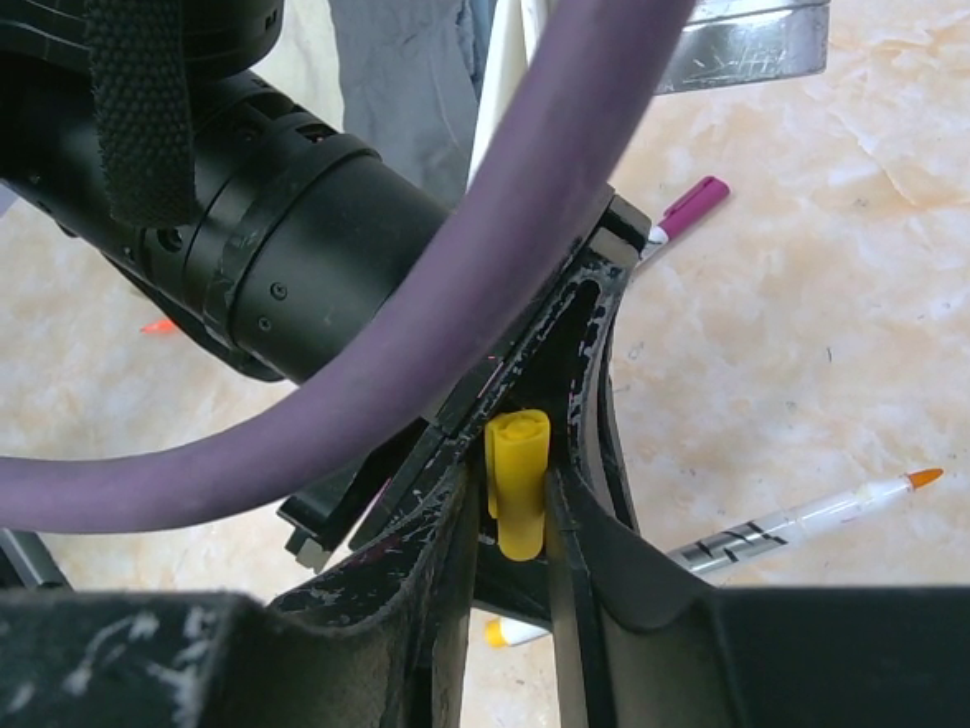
For a loop over y counting up from 0 in top-left-origin pixel coordinates, which is reached first, the yellow cap seen at (x=515, y=436) or the magenta-capped pen seen at (x=710, y=192)?
the magenta-capped pen
Which of the magenta-capped pen seen at (x=710, y=192) or the yellow cap seen at (x=515, y=436) sits with a smaller gap to the image's lower border?
the yellow cap
If the yellow cap seen at (x=515, y=436) and the white pen seen at (x=786, y=527) swapped places, would the yellow cap seen at (x=515, y=436) end up farther left in the picture?
no
To swap the places of the white pen seen at (x=786, y=527) and the yellow cap seen at (x=515, y=436), which way in the image must the yellow cap seen at (x=515, y=436) move, left or right?
right
In a depth map coloured red for near and blue for far, would the magenta-capped pen seen at (x=710, y=192) be redder than the white pen seen at (x=786, y=527)?
no
